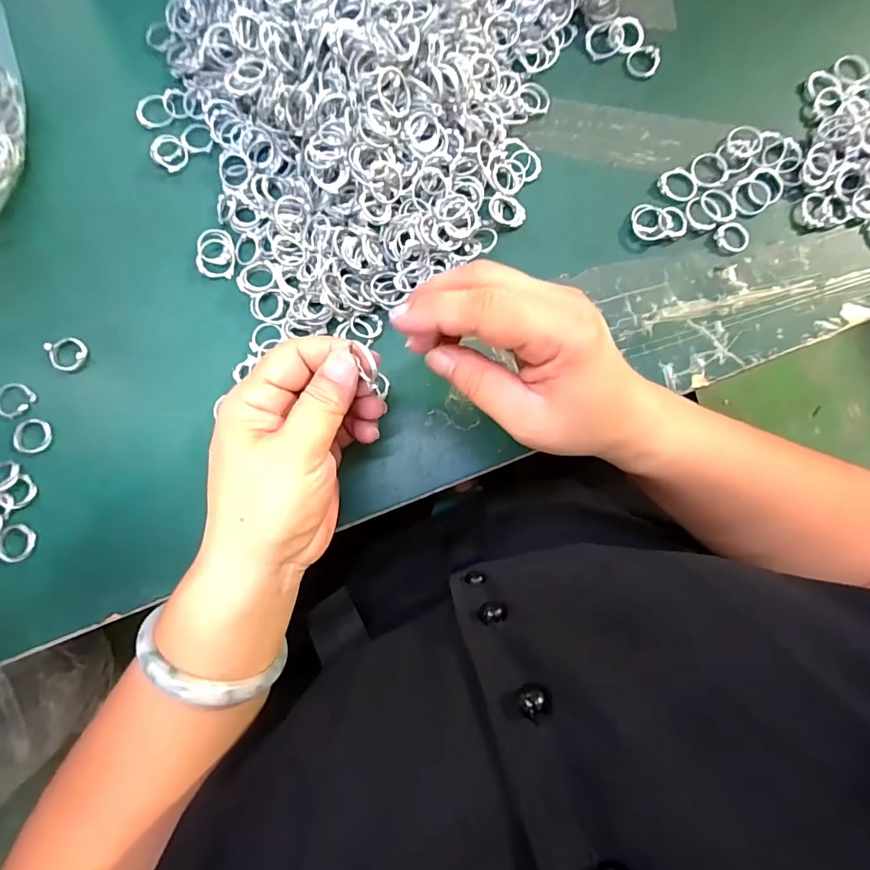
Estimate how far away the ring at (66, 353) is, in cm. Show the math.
Endpoints: (45, 353), (90, 353)
Real size ≈ 2.8 cm
Apparent size = 90 - 45 = 45 px
Focal length ≈ 460 px
Depth = focal length · real size / apparent size = 460 · 2.8 / 45 = 28.6 cm
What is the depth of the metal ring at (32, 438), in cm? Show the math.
Endpoints: (11, 436), (53, 436)
Real size ≈ 2.5 cm
Apparent size = 53 - 11 = 42 px
Depth = focal length · real size / apparent size = 460 · 2.5 / 42 = 27.4 cm
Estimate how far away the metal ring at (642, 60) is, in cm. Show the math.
Endpoints: (624, 62), (660, 62)
Real size ≈ 2.4 cm
Apparent size = 660 - 624 = 36 px
Depth = focal length · real size / apparent size = 460 · 2.4 / 36 = 30.7 cm
